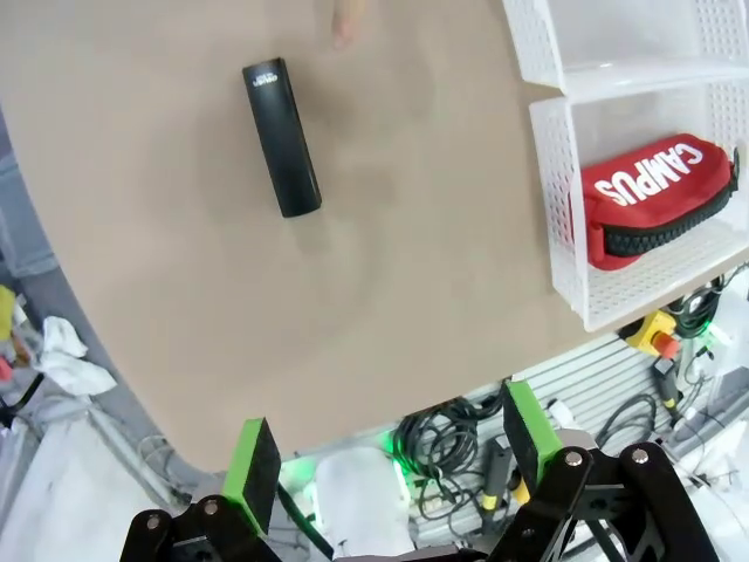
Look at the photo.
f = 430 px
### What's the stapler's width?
0.029 m

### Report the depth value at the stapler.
0.269 m

